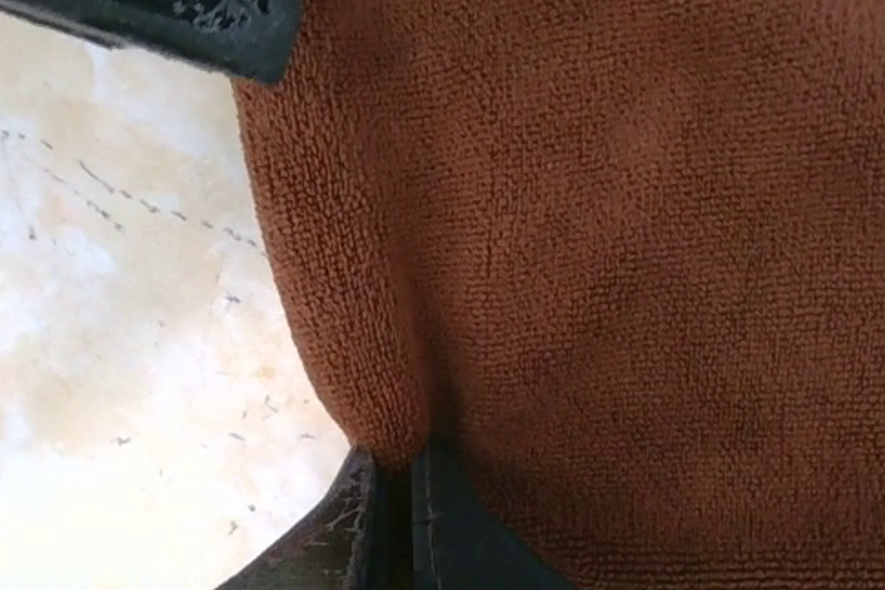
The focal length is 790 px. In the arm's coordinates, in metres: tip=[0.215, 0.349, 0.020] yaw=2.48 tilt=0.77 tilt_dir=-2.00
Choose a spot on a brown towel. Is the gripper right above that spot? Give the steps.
Brown towel: pixel (729, 172)
Spot straight below the gripper: (411, 454)
Offset right in the image: about 0.053 m
Offset up in the image: about 0.052 m
Image right, in the arm's axes = (cos(yaw), sin(yaw)) = (cos(2.48), sin(2.48)) = (-0.789, 0.614)
Image up, in the arm's axes = (-sin(yaw), cos(yaw)) = (-0.614, -0.789)
Move = offset right * image right + offset up * image up = 0.053 * (-0.789, 0.614) + 0.052 * (-0.614, -0.789) = (-0.074, -0.008) m
Goal = tip + move = (0.215, 0.349) + (-0.074, -0.008) = (0.141, 0.341) m
Length of the move = sqrt((-0.074)^2 + (-0.008)^2) = 0.074 m
Lined up (within 0.02 m)? 0.074 >= 0.02, so no
